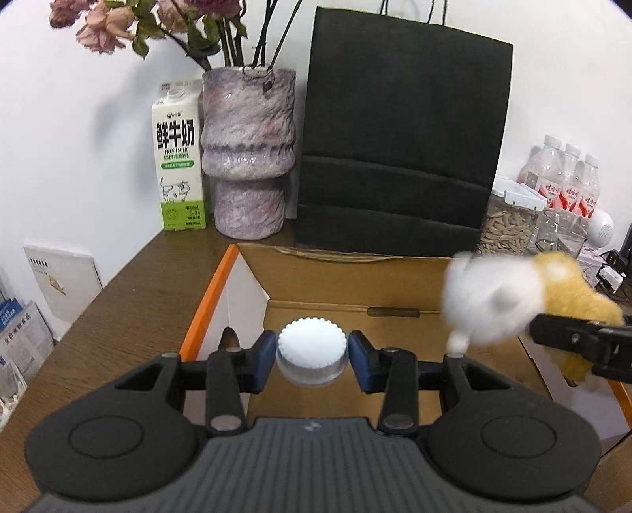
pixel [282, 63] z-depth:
372 mm
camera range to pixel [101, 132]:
453 mm
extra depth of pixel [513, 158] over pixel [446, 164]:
76 mm
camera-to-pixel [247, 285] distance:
261 mm
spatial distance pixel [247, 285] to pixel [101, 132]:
520 mm
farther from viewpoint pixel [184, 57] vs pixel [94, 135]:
pixel [94, 135]
